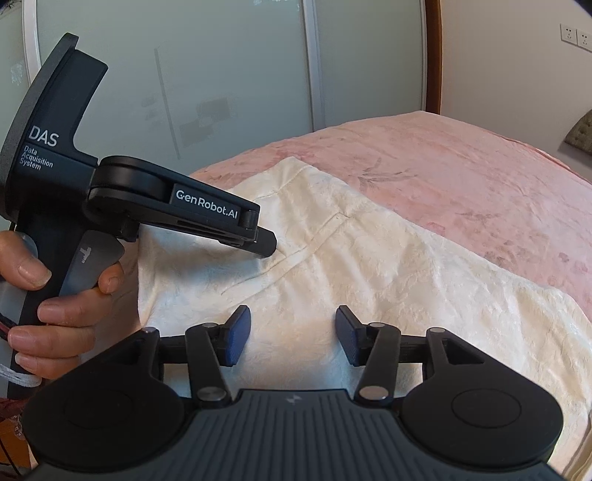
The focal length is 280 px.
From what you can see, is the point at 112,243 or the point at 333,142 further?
the point at 333,142

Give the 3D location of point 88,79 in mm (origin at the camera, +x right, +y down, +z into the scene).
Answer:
(-103, -86, 88)

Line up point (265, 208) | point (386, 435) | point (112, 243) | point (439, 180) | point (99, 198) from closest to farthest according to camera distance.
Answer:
point (386, 435) → point (99, 198) → point (112, 243) → point (265, 208) → point (439, 180)

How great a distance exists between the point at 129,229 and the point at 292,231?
0.13 m

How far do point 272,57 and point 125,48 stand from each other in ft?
1.42

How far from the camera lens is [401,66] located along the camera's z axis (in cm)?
103.9

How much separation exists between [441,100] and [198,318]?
1.67 m

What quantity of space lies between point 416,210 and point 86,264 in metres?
0.29

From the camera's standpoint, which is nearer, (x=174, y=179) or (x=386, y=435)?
(x=386, y=435)

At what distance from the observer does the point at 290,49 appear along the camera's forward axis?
2.295 feet

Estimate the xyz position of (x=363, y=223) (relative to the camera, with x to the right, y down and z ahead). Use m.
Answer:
(0.054, -0.022, 0.214)

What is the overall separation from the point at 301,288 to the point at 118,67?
27.33 inches

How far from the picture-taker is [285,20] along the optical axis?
0.63 metres

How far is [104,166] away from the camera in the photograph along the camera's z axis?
10.0cm

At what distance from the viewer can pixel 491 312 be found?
150 millimetres

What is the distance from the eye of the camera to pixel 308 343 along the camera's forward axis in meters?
0.16

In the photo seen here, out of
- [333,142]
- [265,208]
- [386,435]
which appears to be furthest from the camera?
[333,142]

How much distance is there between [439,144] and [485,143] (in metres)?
0.14

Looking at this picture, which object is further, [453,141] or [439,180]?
[453,141]

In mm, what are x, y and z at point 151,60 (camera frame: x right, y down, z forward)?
(-360, -476, 496)

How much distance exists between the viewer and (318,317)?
167 millimetres

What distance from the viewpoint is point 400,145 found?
0.41 m

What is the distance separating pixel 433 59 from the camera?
3.612 feet
